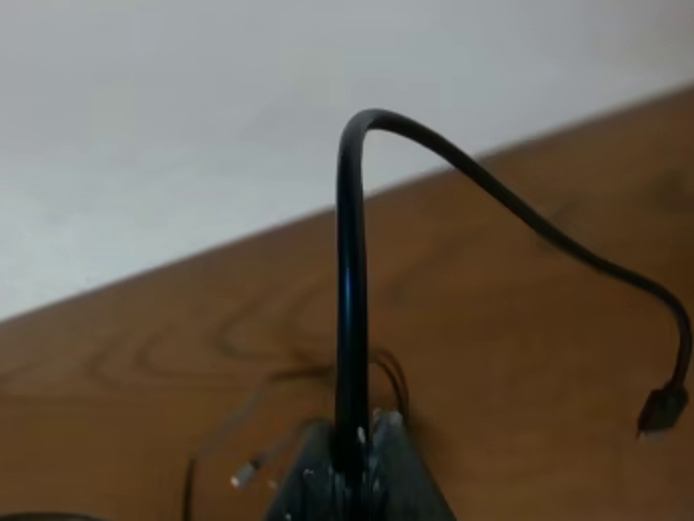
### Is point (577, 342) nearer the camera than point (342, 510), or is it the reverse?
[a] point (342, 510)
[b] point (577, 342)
a

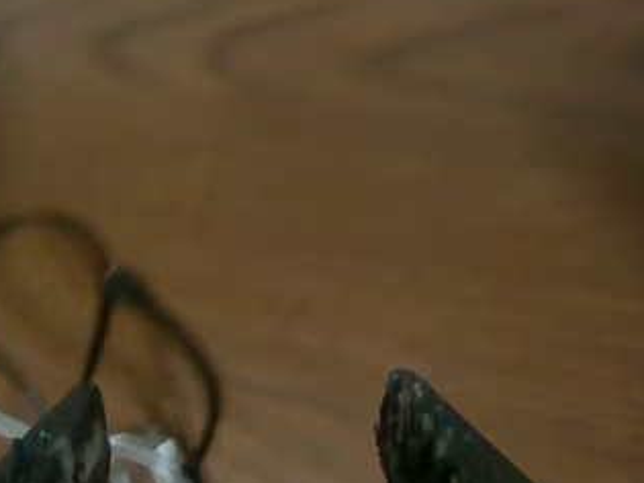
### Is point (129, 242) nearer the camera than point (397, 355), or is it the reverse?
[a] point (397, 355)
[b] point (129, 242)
a

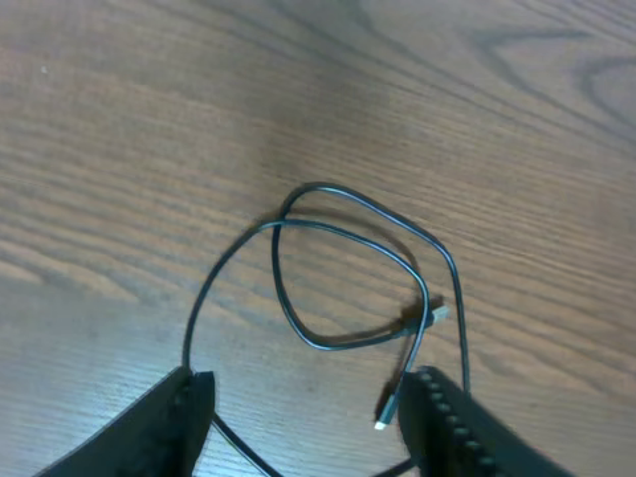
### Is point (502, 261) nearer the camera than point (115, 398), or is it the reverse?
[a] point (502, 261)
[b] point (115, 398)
b

